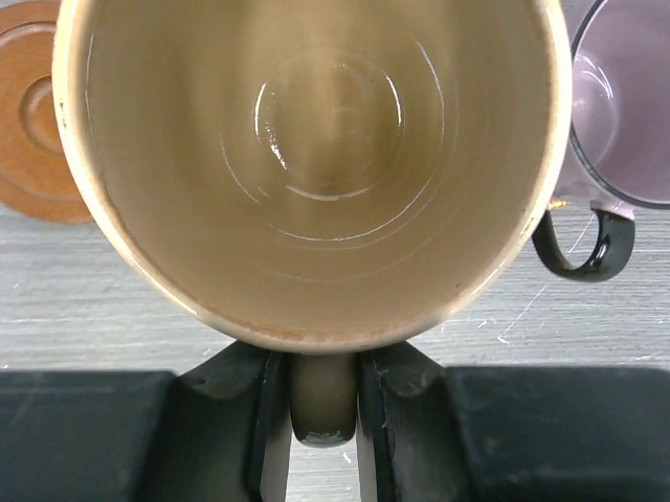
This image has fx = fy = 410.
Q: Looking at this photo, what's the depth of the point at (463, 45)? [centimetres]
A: 9.6 centimeters
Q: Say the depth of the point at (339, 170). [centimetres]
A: 13.9 centimeters
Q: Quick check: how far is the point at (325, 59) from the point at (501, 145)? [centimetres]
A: 6.8 centimeters
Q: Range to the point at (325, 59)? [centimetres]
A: 12.9 centimeters
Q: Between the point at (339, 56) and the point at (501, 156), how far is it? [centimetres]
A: 6.7 centimeters
